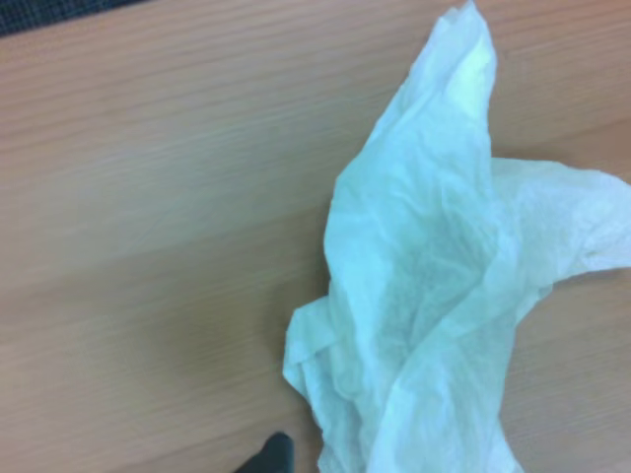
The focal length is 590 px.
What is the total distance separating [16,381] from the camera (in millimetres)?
153

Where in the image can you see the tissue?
(434, 297)

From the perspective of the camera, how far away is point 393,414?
0.454 feet

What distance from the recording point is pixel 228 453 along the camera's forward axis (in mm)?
156

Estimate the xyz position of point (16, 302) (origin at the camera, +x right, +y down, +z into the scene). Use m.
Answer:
(-0.080, 0.016, 0.155)

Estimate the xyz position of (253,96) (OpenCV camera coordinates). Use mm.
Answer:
(-20, -41, 167)

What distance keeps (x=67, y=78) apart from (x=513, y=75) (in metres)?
0.126

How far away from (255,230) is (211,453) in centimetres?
6.0

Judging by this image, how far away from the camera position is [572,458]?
16.1 cm

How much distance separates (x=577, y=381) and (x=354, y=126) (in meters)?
0.093

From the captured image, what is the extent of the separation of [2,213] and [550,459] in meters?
0.160

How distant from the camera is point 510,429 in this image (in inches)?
6.24

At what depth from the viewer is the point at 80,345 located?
15.7 centimetres

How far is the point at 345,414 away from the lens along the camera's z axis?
0.146 metres

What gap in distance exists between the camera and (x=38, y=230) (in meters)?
0.158
